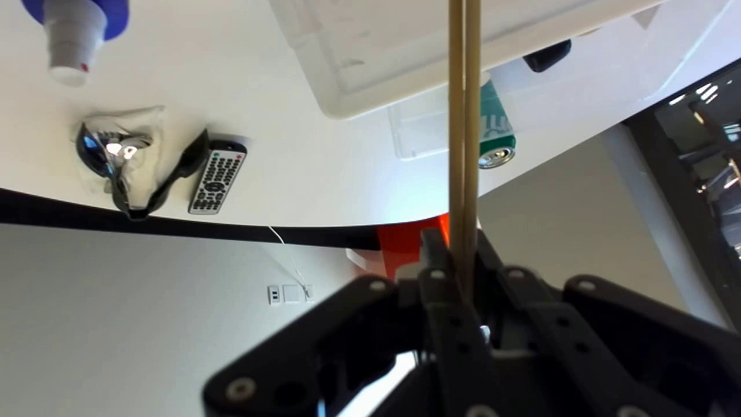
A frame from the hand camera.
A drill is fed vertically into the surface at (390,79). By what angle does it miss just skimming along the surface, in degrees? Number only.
52
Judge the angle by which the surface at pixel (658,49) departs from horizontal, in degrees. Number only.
32
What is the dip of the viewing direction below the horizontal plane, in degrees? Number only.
22
